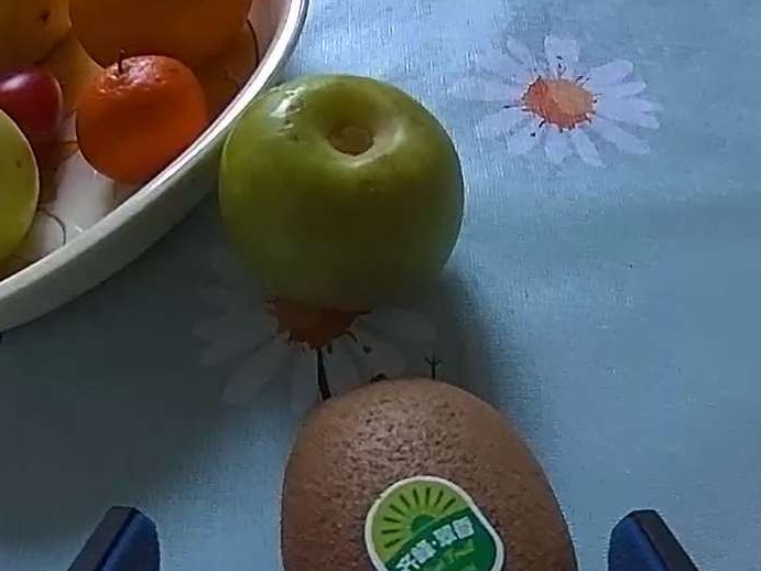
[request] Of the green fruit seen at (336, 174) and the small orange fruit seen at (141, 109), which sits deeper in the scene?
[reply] The small orange fruit sits farther back.
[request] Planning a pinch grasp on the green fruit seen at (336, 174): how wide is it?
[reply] Maybe 1.9 inches.
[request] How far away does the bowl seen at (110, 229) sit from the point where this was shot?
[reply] Depth: 5.2 inches.
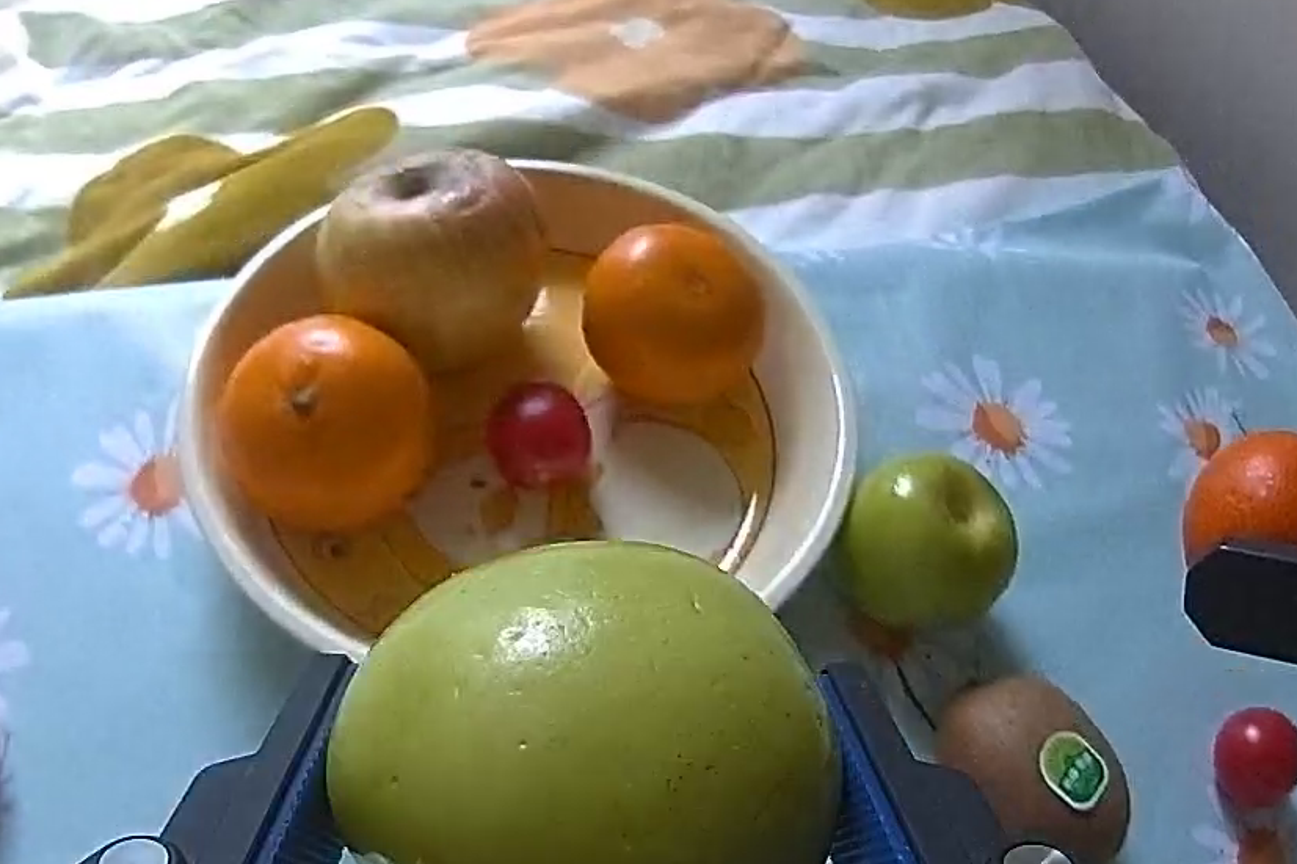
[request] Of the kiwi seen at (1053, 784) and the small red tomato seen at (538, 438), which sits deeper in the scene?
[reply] The small red tomato sits farther back.
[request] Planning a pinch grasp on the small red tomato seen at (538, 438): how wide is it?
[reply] Maybe 1.2 inches.
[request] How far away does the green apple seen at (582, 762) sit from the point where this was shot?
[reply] Depth: 3.0 inches.
